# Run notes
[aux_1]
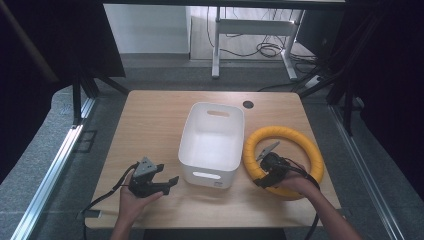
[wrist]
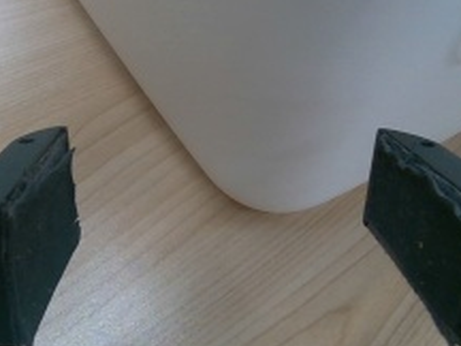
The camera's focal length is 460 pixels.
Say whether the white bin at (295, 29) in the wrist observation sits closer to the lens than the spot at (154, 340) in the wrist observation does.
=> Yes
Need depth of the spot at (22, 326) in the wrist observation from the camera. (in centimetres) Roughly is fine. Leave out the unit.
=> 8
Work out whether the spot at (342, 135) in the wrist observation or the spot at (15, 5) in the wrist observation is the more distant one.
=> spot at (15, 5) in the wrist observation
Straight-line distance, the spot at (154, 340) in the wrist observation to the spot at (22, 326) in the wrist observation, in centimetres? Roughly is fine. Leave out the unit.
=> 9
